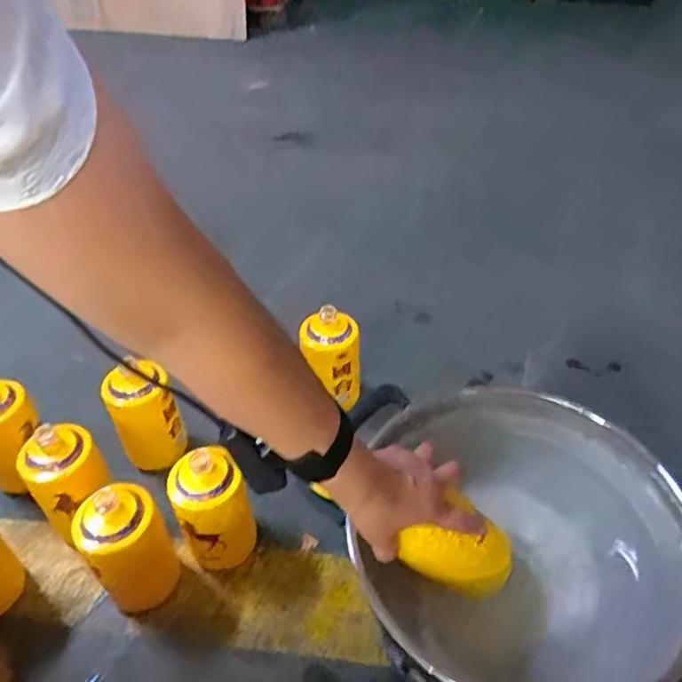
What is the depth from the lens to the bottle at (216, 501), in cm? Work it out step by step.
Edge pixels: (190, 450), (237, 566)
Actual size parallel to the image plane ≈ 15.4 cm
Size in the image = √((237 − 190)² + (566 − 450)²) = 125 px
Focal length ≈ 580 px
Distance from the camera = focal length × actual size ÷ size in the image = 580 × 15.4 ÷ 125 = 71.5 cm
